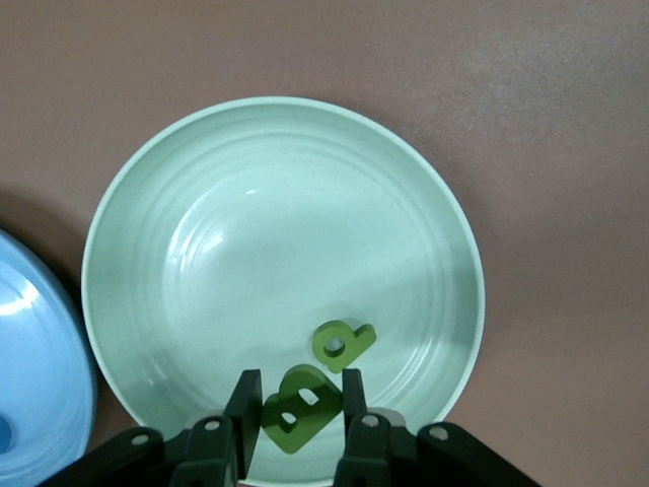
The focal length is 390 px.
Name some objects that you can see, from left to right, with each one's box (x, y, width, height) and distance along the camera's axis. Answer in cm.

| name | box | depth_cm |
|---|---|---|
| blue plate | [0, 230, 96, 257] | 23.6 |
| light green plate | [82, 97, 403, 388] | 21.3 |

